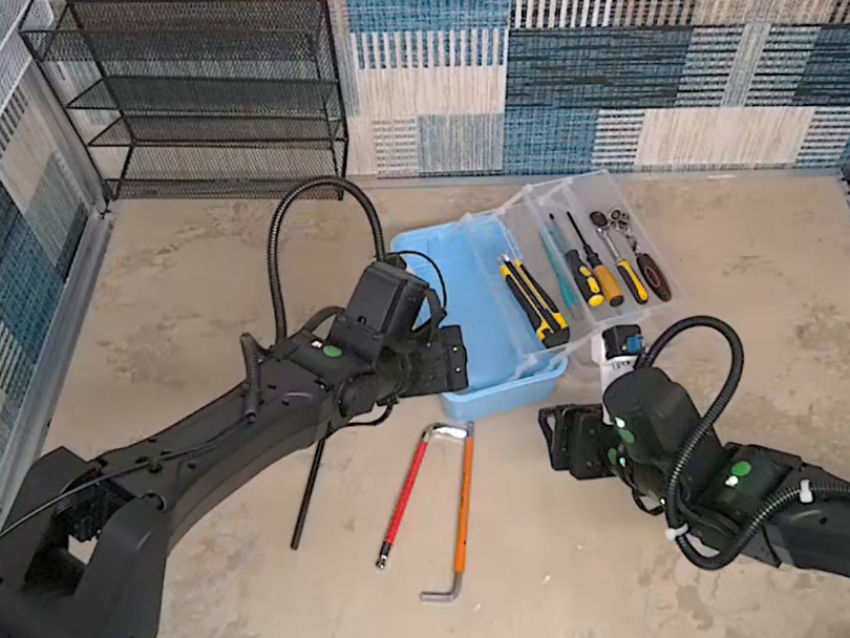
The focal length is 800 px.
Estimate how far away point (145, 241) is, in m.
1.166
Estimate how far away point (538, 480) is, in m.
0.938
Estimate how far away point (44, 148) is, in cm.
113.2
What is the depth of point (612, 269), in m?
0.970
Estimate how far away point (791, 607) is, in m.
0.842
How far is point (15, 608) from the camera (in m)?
0.459
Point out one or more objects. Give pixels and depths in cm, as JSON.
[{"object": "black mesh shelf rack", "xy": [181, 82], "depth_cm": 112.5}]
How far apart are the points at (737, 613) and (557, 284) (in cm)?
41.4
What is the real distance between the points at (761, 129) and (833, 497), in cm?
77.3
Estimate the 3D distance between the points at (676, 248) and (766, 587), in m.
0.480
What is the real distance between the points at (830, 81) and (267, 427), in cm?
97.1
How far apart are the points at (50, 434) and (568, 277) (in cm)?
66.4
